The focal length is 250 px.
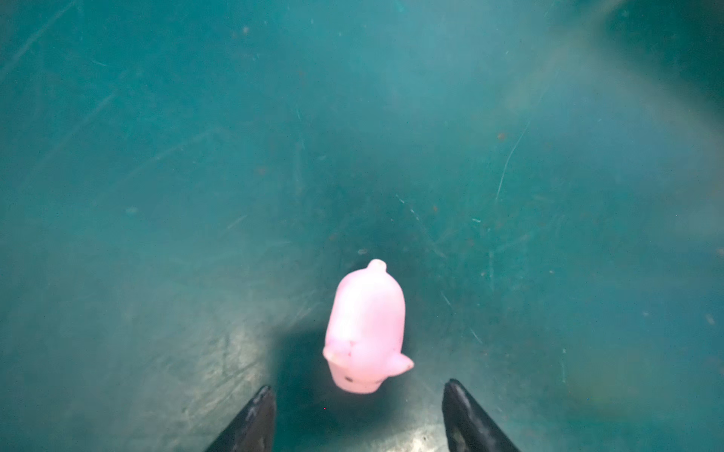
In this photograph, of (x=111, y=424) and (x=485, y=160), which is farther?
(x=485, y=160)

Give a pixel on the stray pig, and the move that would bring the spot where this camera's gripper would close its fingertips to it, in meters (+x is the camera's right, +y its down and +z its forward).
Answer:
(367, 332), offset (0.004, -0.022, -0.002)

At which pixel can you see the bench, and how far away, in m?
(157, 156), 0.112 m

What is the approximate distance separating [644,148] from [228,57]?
0.234m

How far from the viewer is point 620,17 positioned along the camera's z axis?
0.518 feet

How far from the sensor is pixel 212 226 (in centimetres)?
11.2

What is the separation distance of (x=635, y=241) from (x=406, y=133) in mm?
140

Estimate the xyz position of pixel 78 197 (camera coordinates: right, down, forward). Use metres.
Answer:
(-0.117, -0.020, 0.106)

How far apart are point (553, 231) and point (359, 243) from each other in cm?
10.4

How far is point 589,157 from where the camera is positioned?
143mm

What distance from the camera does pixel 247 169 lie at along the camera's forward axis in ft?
0.383

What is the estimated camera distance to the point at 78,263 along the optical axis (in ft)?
0.339

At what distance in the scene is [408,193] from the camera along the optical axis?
0.126 metres

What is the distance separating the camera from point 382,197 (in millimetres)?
124

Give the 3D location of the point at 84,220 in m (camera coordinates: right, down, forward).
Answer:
(-0.114, -0.011, 0.105)

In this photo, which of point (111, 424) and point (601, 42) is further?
point (601, 42)

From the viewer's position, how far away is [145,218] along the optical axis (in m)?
0.109

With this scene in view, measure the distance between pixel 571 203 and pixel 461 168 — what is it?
0.065 m

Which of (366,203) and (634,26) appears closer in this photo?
(366,203)
